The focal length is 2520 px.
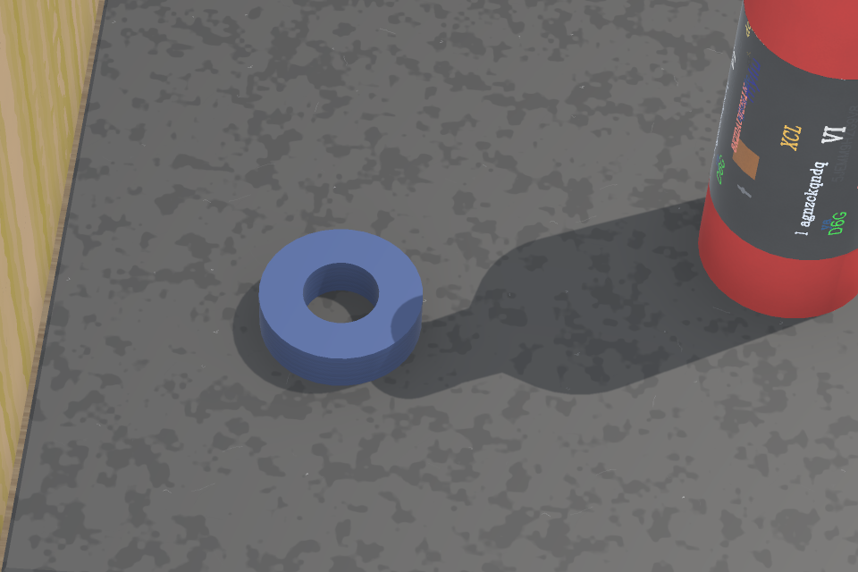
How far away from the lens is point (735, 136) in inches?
40.14

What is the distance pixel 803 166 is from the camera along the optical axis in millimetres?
1001

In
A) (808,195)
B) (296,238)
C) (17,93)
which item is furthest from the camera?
(17,93)

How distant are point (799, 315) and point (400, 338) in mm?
174

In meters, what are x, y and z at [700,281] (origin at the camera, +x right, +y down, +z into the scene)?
(0.117, -0.002, 1.089)

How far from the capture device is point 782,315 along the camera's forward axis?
1.077 m

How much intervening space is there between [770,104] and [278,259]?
0.220m

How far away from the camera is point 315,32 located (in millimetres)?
1172

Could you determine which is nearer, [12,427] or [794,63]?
[794,63]

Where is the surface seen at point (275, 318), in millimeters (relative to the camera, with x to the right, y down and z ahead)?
(-64, 14, 1044)

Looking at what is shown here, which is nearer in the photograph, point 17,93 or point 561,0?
point 561,0

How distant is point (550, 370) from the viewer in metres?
1.056

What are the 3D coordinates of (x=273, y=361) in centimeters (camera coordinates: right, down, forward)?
(-6.5, 3.2, 105.4)

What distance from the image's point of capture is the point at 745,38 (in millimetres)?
983

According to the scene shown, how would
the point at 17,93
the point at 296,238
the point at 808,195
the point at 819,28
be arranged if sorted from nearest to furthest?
1. the point at 819,28
2. the point at 808,195
3. the point at 296,238
4. the point at 17,93

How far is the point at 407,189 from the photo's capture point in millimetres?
1115

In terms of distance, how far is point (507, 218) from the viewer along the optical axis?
1107mm

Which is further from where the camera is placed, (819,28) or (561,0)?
(561,0)

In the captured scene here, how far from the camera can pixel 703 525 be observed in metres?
1.011

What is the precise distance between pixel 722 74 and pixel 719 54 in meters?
0.012

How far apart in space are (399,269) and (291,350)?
61mm

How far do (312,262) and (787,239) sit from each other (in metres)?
0.199
